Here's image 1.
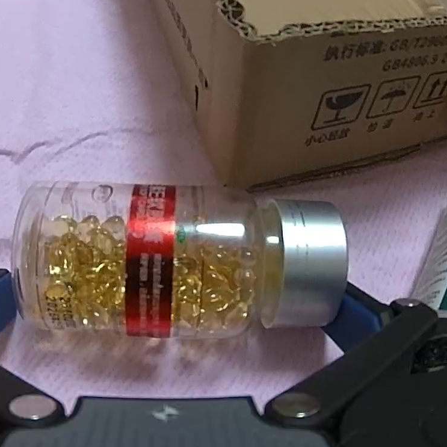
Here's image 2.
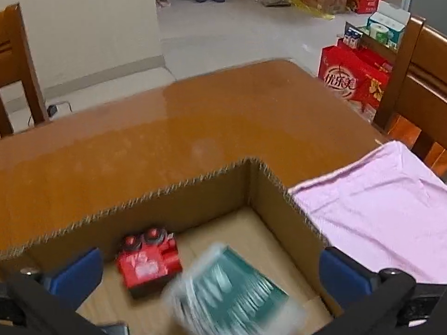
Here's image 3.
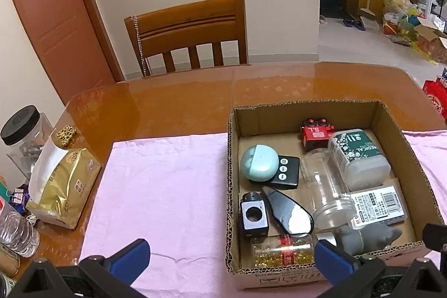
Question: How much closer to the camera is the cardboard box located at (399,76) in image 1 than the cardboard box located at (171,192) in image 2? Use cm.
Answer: 14.6 cm.

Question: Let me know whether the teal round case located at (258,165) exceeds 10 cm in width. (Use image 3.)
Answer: No.

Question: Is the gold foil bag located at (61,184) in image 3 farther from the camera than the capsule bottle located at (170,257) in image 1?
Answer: Yes.

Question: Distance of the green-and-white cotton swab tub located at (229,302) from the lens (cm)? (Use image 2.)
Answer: Roughly 21.0 cm.

